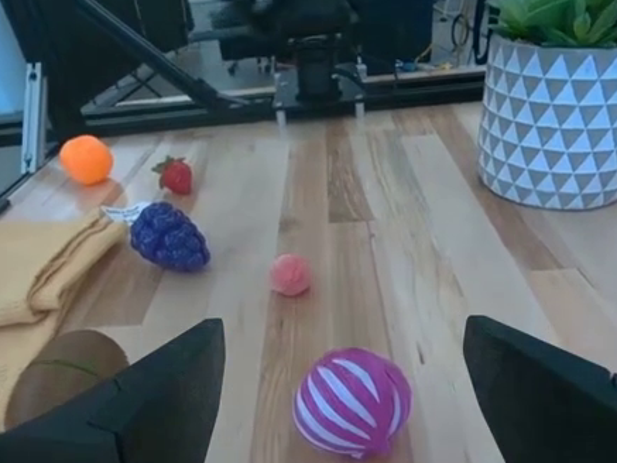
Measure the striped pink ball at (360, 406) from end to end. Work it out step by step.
Physical span ≈ 4.7 cm
Edge pixels: (304, 379), (401, 427)
Apparent span = √((401 − 304)² + (427 − 379)²) = 108 px
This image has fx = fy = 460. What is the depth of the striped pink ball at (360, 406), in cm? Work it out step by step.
Distance from the camera = focal length × physical span ÷ apparent span = 460 × 4.7 ÷ 108 = 20.0 cm
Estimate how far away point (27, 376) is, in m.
0.224
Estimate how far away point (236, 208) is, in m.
0.439
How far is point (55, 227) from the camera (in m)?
0.402
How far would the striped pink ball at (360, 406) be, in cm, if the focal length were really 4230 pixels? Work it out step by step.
Distance from the camera = focal length × physical span ÷ apparent span = 4230 × 4.7 ÷ 108 = 184.1 cm
